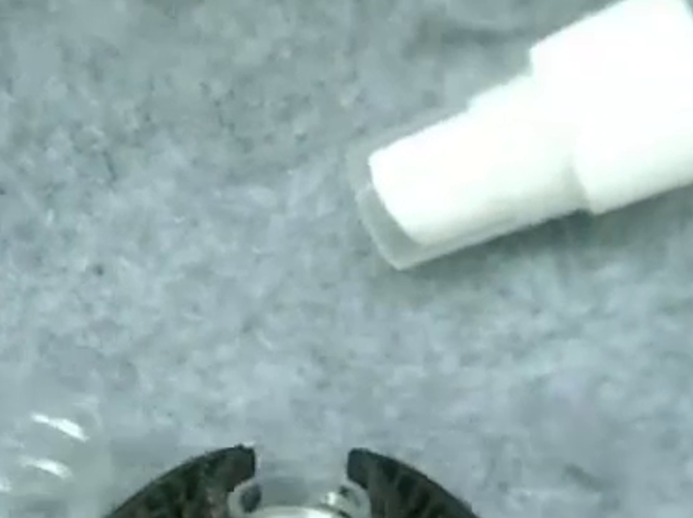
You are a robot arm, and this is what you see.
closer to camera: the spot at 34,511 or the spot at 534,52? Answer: Should be the spot at 534,52.
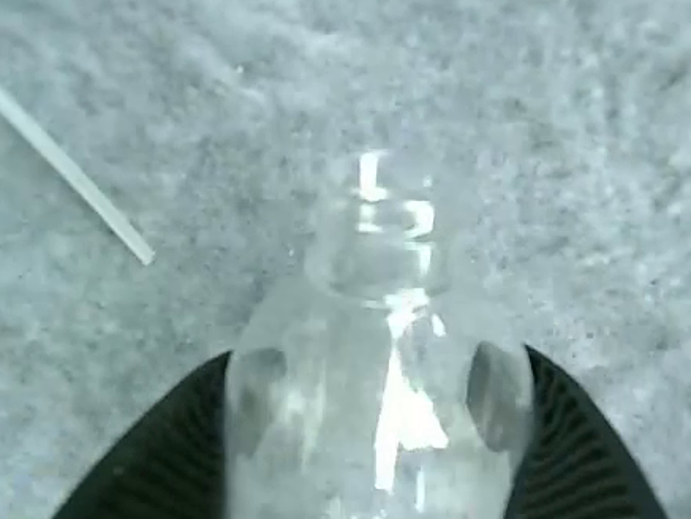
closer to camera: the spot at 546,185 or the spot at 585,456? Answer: Should be the spot at 585,456.
